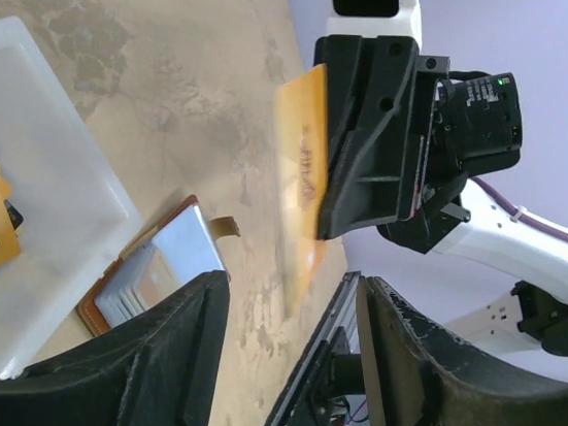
**Question:** Is 4 centimetres more than the distance from the fingertips to the gold card at [300, 100]? True or false?
**Answer:** false

